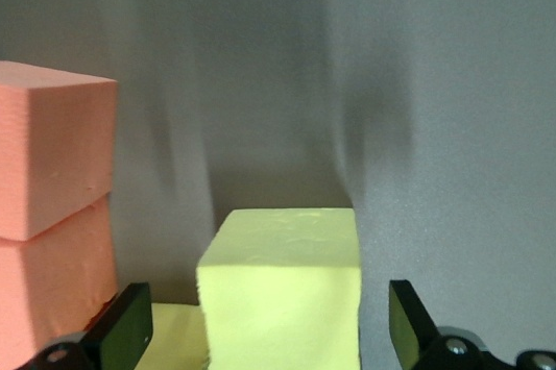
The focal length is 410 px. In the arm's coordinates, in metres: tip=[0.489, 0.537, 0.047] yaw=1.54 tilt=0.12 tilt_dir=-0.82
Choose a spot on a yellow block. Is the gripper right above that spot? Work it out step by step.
Yellow block: pixel (280, 288)
Going straight down, the gripper lands at: (271, 286)
Gap right in the image: about 0.007 m
Gap up in the image: about 0.012 m
Image right, in the arm's axes = (cos(yaw), sin(yaw)) = (cos(1.54), sin(1.54)) = (0.031, 1.000)
Image up, in the arm's axes = (-sin(yaw), cos(yaw)) = (-1.000, 0.031)
Move = gap right * image right + gap up * image up = 0.007 * (0.031, 1.000) + 0.012 * (-1.000, 0.031) = (-0.012, 0.007) m
New position = tip + move = (0.489, 0.537) + (-0.012, 0.007) = (0.477, 0.544) m
Length of the move = sqrt((-0.012)^2 + 0.007^2) = 0.014 m
Lined up (within 0.02 m)? 0.014 < 0.02, so yes
